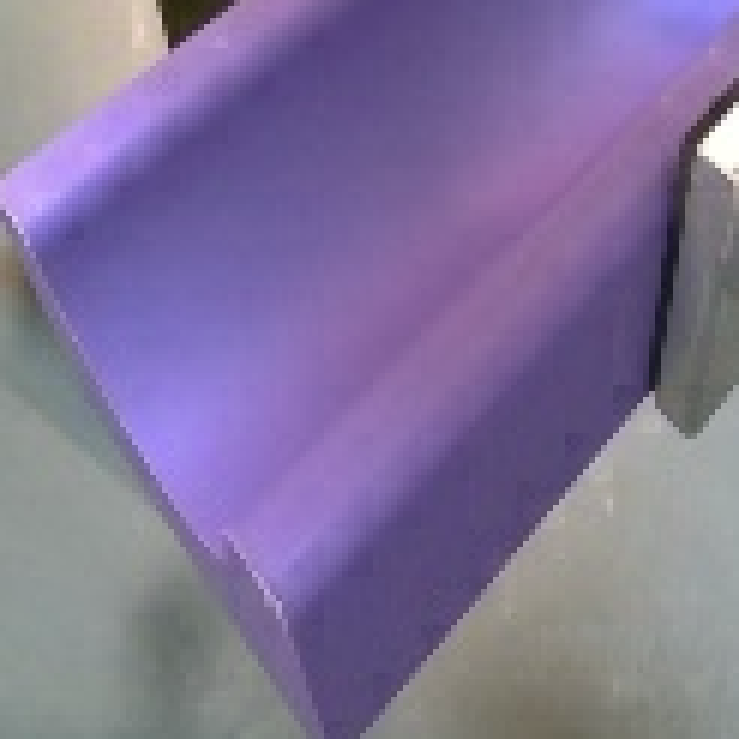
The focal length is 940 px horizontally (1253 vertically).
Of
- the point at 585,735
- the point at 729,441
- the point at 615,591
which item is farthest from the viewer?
the point at 729,441

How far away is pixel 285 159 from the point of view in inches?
4.95

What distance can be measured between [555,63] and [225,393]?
0.192 feet

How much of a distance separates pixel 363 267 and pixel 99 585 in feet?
0.706

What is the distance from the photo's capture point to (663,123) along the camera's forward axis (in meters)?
0.111

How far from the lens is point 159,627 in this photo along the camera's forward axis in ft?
0.987

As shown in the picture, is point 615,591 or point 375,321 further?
point 615,591

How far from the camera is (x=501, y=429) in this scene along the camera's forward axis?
0.104 meters

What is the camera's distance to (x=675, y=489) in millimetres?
302

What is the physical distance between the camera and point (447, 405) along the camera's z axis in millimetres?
99

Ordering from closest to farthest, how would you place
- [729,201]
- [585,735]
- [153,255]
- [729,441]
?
[729,201] < [153,255] < [585,735] < [729,441]

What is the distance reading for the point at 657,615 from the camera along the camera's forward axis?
282mm

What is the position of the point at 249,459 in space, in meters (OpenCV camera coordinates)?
(-0.014, 0.008, 0.113)

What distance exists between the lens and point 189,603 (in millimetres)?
303

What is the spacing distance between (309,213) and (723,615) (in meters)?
0.208

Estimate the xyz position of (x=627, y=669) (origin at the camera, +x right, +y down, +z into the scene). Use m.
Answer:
(0.078, 0.068, 0.276)

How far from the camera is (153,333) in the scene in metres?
0.119

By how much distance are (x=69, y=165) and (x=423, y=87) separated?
0.046 metres

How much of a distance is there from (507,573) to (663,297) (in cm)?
18.6

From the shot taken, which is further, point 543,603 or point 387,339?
point 543,603

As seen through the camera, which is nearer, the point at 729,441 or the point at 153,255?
the point at 153,255

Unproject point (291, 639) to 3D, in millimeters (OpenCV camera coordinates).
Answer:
(-7, 20, 94)
